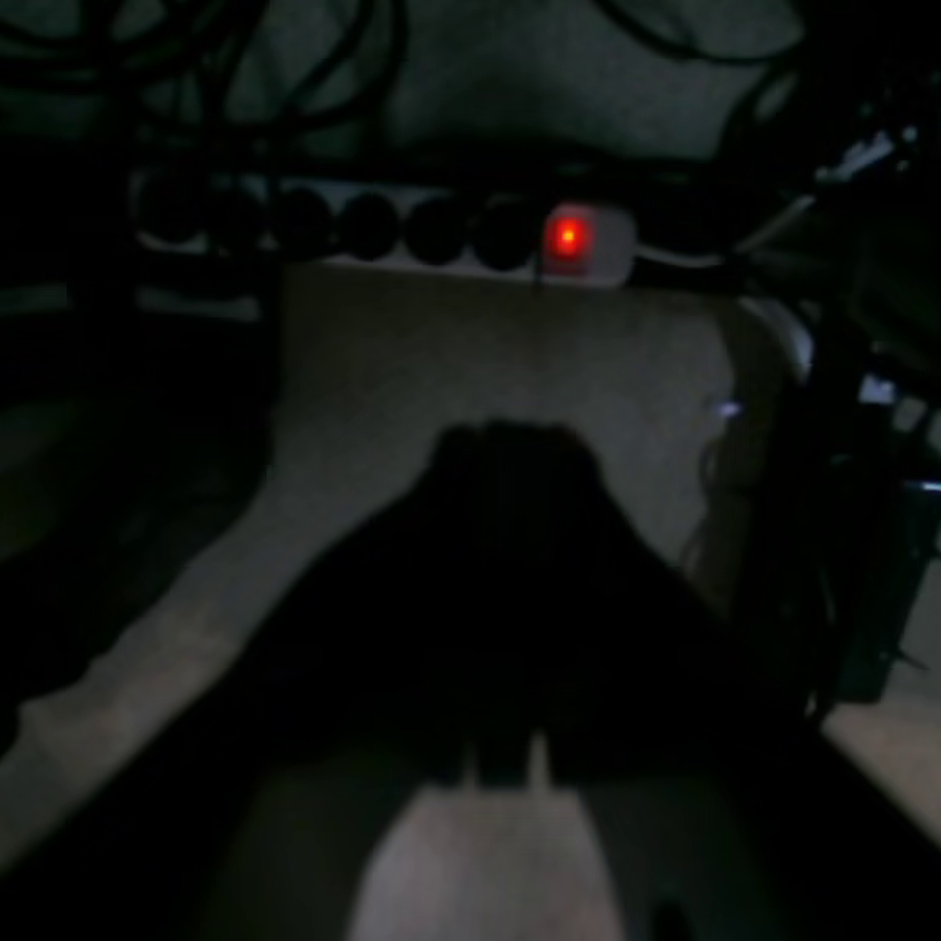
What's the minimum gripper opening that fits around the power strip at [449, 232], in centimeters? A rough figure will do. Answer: 5 cm.
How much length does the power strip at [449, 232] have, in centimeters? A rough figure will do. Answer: 31 cm.
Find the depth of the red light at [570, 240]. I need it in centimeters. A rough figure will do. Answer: 52 cm.
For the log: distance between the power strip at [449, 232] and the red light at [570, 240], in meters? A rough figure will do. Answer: 0.07 m.
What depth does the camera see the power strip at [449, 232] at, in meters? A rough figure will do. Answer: 0.53 m.
